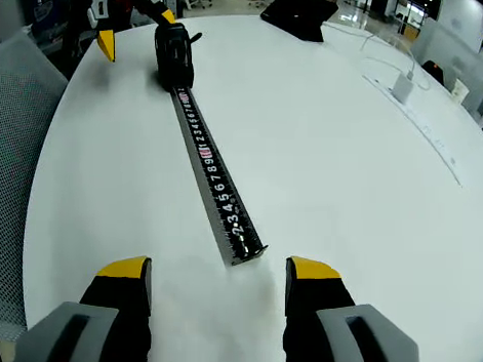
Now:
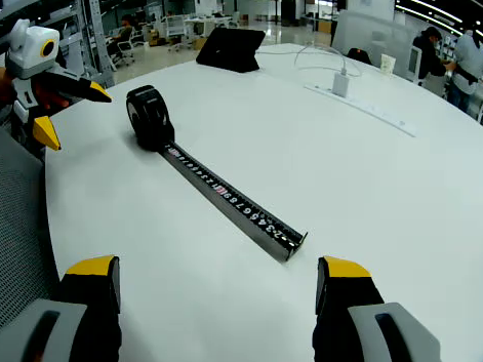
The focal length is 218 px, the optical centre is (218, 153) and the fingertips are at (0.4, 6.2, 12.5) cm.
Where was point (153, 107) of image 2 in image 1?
[174, 45]
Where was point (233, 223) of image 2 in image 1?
[201, 195]
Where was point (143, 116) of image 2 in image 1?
[163, 53]
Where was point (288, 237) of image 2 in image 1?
[246, 239]
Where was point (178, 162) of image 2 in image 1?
[182, 109]
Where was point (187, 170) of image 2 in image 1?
[185, 120]
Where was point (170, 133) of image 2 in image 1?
[189, 77]
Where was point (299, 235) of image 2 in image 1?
[259, 243]
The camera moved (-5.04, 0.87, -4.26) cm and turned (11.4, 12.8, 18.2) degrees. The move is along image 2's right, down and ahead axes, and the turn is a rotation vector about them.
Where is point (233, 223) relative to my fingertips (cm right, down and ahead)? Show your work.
Match in image 1: (201, 195)
Lens distortion: small
Without the rotation = (201, 195) rotated by (-11.4, -12.8, -18.2) degrees = (171, 256)
Disparity in x = 171 − 233 = -62 px
Pixels from centre = 171 − 218 = -47 px
Depth = (focal length × move right − pixels from centre × move ahead) / disparity = (218 × (-5.04) − (-47) × (-4.26)) / (-62) = (-1098.72 − 200.22) / (-62) = -1298.94 / (-62) = 21.0 cm
Right of the camera ≈ 1.5 cm
Down from the camera ≈ 7.0 cm
Offset = (right, down, depth) − fingertips = (1.5, 7.0, 21.0) − (0.4, 6.2, 12.5) = (1.1, 0.8, 8.5) cm
Is that point where the fingertips would close? no
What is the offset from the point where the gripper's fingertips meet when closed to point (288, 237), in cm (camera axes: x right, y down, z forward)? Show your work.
Match in image 1: (246, 239)
Lens distortion: too large to triangulate
Depth ≈ 17.5 cm
Right of the camera ≈ 6.2 cm
Down from the camera ≈ 7.4 cm
Offset = (right, down, depth) − fingertips = (6.2, 7.4, 17.5) − (0.4, 6.2, 12.5) = (5.8, 1.2, 5.0) cm
Is that point where the fingertips would close? no
